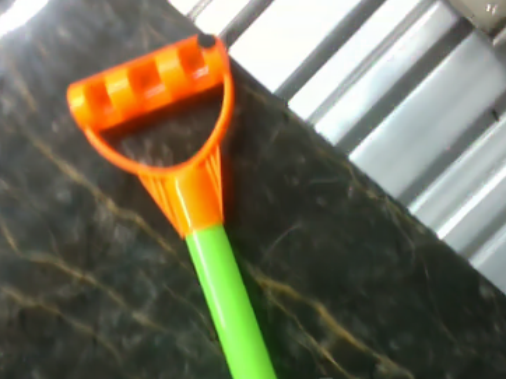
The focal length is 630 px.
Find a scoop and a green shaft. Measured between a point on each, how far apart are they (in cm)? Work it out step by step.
Scoop: at (151, 84), depth ≈ 30.6 cm
Green shaft: at (232, 312), depth ≈ 29.6 cm
Difference in the image plane ≈ 11.6 cm
Depth difference = 30.6 − 29.6 = 1.0 cm
Distance = √(difference in the image plane² + depth difference²) = √(11.6² + 1.0²) = 11.6 cm
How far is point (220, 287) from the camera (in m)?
0.296
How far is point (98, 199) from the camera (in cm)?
32.1
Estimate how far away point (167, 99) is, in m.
0.306
